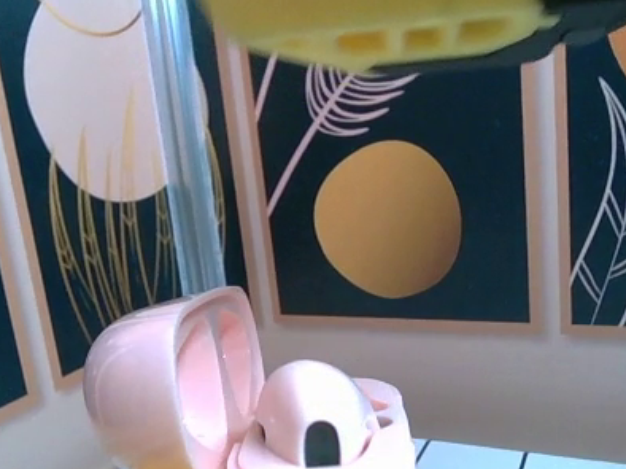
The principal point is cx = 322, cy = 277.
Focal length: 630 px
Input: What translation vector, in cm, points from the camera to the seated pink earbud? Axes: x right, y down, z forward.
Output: [-0.1, 1.5, 6.3]
